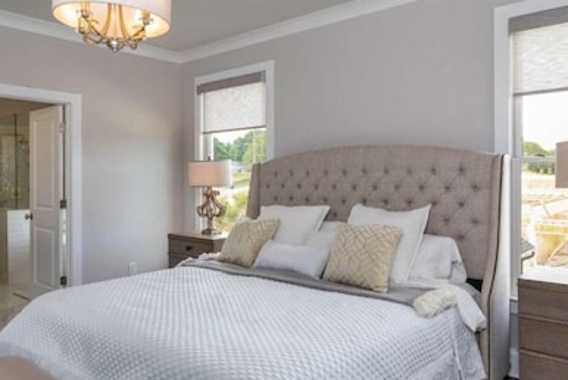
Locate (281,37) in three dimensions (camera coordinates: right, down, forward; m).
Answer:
(-0.02, -1.38, 4.26)

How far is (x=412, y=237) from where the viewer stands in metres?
2.98

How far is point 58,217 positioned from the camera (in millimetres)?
4501

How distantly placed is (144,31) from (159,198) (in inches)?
123

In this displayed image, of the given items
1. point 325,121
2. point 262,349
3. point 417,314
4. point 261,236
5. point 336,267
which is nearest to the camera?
point 262,349

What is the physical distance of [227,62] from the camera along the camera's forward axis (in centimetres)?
474

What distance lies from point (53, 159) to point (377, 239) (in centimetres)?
331

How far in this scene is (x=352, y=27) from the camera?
379cm

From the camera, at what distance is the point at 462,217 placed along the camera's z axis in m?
3.08

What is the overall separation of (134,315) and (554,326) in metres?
2.14

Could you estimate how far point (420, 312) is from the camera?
231 centimetres

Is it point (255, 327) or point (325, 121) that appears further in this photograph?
point (325, 121)

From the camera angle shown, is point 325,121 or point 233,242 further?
point 325,121

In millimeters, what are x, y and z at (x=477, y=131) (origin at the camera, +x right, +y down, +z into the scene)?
(1293, -391, 3197)

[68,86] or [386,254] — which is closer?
[386,254]

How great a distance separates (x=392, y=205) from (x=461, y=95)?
0.89 metres

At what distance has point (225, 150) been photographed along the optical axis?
16.2 feet

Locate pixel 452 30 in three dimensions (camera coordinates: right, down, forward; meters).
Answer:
(1.16, -1.11, 3.28)

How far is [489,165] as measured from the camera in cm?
299

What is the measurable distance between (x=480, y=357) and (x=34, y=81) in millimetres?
4018

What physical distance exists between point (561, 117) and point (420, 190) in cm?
96

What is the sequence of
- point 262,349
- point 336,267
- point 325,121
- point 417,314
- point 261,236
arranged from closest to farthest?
point 262,349 → point 417,314 → point 336,267 → point 261,236 → point 325,121

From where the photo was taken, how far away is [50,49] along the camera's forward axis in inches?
165
